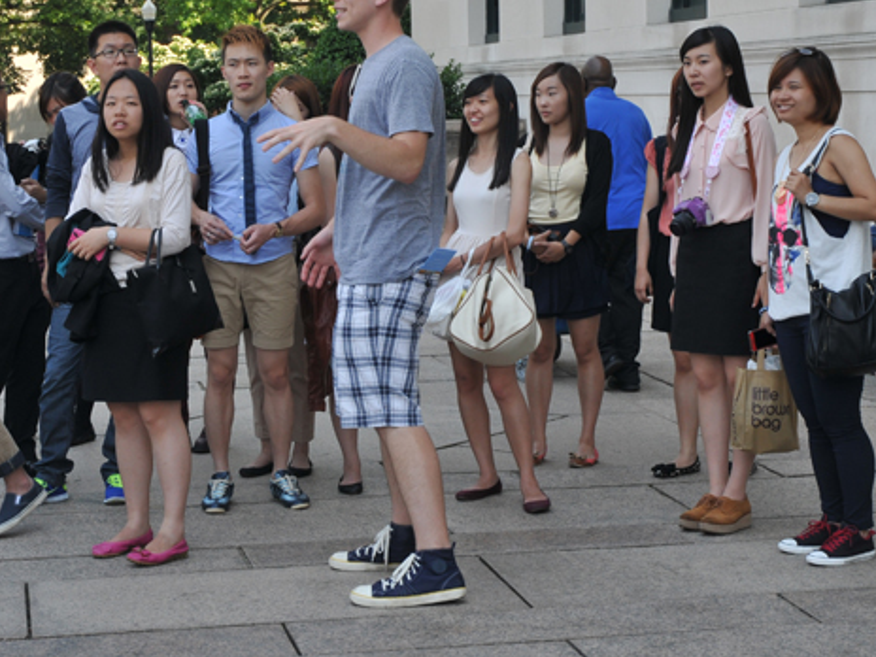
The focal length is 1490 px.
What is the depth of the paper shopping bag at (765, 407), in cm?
552.0
